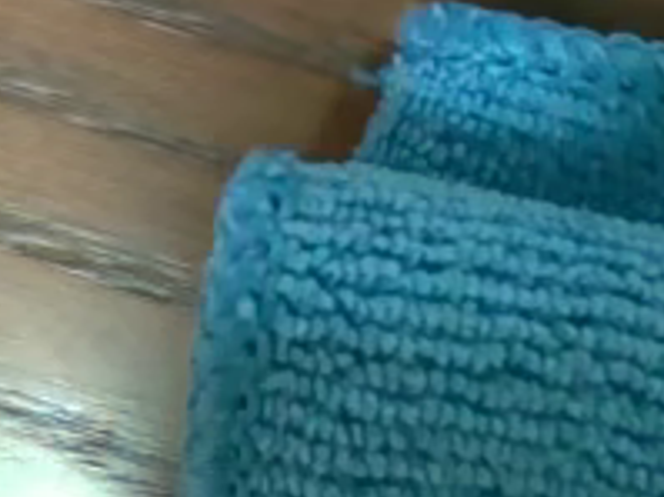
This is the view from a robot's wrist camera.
Point [478, 271] — depth?
80 mm
Could you work out the distance between point [482, 271] and point [258, 305]?
17 mm
dist point [151, 121] to point [268, 81]?
10 mm
